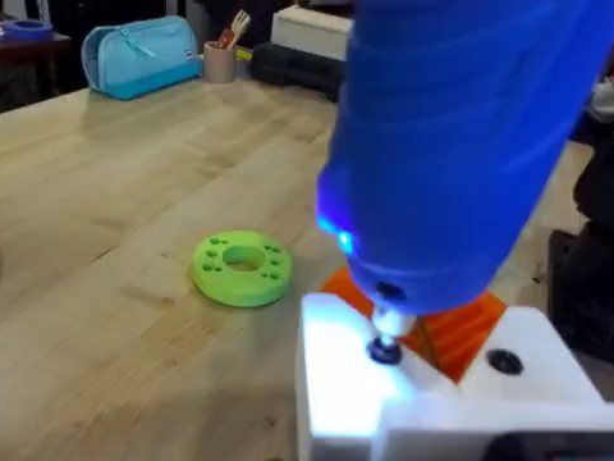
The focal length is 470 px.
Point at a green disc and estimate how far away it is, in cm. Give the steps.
Location: (242, 263)
Opposite edges: (192, 268), (291, 268)
Span in pixels = 291 - 192 = 99 px
True span ≈ 8.6 cm
Depth = focal length × true span / span in pixels = 470 × 8.6 / 99 = 40.8 cm
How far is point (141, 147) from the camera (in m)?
0.609
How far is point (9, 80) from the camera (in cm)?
238.5
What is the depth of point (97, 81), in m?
0.724
